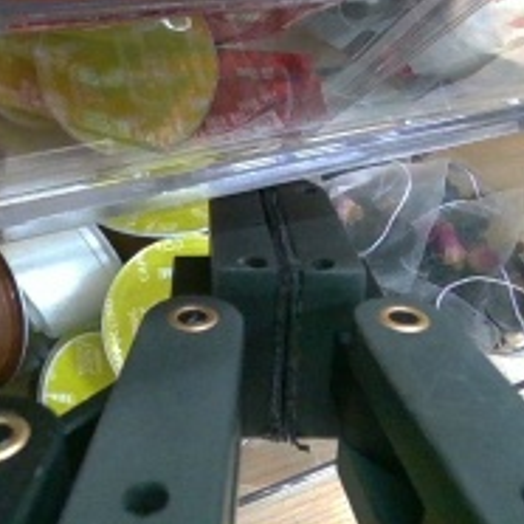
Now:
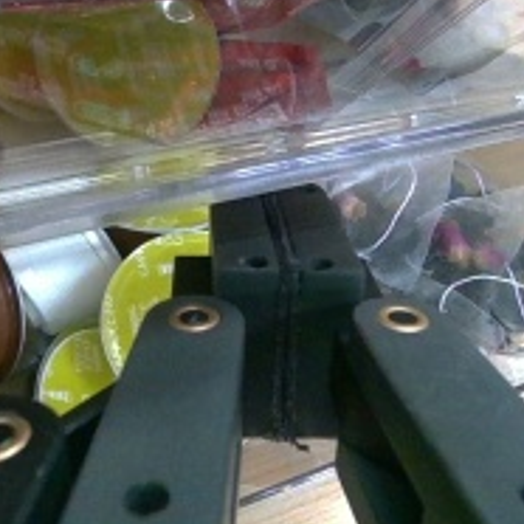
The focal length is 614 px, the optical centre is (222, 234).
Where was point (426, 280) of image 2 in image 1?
[422, 282]
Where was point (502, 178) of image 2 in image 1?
[496, 181]
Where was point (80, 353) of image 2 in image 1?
[82, 356]
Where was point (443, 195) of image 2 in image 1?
[438, 198]
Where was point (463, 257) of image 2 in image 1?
[458, 259]
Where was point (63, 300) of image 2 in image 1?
[64, 304]
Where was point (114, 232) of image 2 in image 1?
[114, 236]
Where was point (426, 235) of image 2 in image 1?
[422, 237]
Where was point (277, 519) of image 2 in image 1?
[276, 519]
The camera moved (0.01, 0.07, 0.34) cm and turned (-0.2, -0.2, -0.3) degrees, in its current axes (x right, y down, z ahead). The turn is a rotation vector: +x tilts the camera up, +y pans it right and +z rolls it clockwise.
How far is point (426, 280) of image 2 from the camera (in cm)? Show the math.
Match in image 1: (422, 282)
Lens distortion: small
Without the rotation = (422, 282) rotated by (0.2, 0.2, 0.3) degrees = (424, 281)
Disparity in x = 424 - 426 = -2 px, too small to triangulate
Estimated depth ≈ 22.8 cm
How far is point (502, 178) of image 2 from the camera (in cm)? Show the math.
Match in image 1: (496, 181)
Lens distortion: small
Without the rotation = (496, 181) rotated by (0.2, 0.2, 0.3) degrees = (499, 180)
Disparity in x = 499 - 502 = -3 px, too small to triangulate
Estimated depth ≈ 23.9 cm
